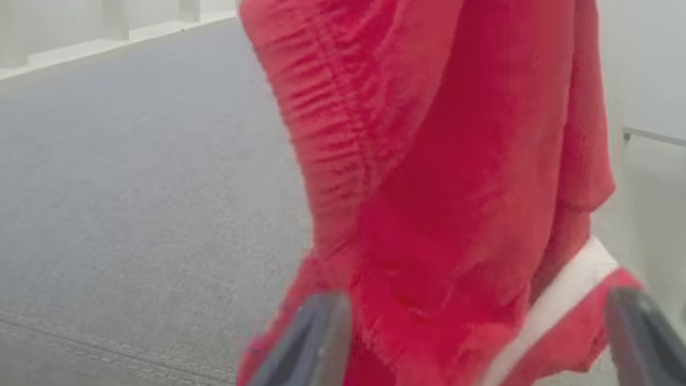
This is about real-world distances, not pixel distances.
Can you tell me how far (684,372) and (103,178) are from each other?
0.416 metres

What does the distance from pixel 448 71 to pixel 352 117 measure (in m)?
0.023

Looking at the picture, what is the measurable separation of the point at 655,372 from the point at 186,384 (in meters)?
0.279

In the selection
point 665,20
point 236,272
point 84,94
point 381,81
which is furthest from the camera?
point 665,20

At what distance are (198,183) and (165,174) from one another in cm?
2.4

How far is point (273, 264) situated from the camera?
0.379m

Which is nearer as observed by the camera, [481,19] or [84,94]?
[481,19]

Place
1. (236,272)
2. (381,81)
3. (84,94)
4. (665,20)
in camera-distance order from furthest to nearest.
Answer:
(665,20), (84,94), (236,272), (381,81)

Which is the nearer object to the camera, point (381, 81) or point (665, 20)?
point (381, 81)

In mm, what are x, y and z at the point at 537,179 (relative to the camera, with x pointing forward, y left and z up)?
(136, -42, 3)

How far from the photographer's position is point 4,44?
0.903 metres

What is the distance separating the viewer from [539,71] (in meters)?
0.129

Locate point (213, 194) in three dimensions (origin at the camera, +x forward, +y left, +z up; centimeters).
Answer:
(43.5, 7.8, -0.2)

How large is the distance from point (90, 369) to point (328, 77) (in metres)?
0.255

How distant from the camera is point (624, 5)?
1.668 metres

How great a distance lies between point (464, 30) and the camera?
0.129 meters

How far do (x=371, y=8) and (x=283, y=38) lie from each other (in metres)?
0.018

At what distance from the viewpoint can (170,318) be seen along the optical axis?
0.346 metres

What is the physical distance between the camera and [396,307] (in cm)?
13.7

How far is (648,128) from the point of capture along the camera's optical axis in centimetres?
178.2

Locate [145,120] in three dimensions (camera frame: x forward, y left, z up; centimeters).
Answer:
(52.7, 14.2, 5.2)

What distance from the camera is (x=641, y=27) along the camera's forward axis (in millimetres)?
1675
